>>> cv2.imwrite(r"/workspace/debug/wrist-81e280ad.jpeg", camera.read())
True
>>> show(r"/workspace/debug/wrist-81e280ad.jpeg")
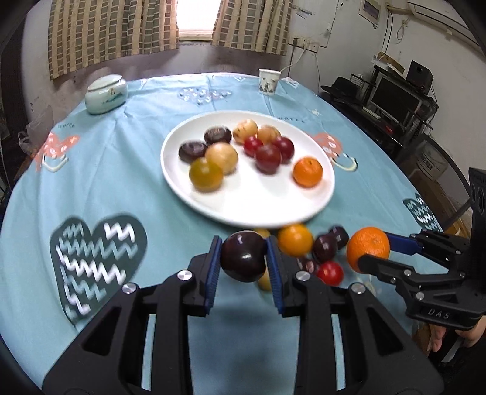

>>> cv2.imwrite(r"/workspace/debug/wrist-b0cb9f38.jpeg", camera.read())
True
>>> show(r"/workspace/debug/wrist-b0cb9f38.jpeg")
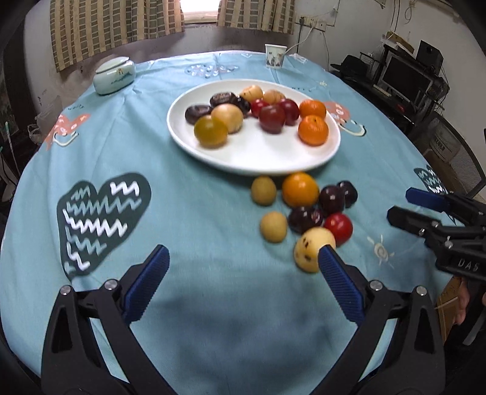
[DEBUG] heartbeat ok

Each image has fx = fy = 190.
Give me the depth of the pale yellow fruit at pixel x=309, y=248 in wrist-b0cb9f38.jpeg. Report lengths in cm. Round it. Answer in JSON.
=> {"value_cm": 14}
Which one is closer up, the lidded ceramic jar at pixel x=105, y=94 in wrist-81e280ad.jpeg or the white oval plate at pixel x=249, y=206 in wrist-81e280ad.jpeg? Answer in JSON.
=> {"value": "white oval plate"}
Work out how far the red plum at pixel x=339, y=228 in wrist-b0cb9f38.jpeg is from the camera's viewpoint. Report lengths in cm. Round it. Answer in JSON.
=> {"value_cm": 15}
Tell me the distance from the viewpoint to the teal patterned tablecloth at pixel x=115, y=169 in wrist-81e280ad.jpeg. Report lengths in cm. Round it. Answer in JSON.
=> {"value_cm": 24}
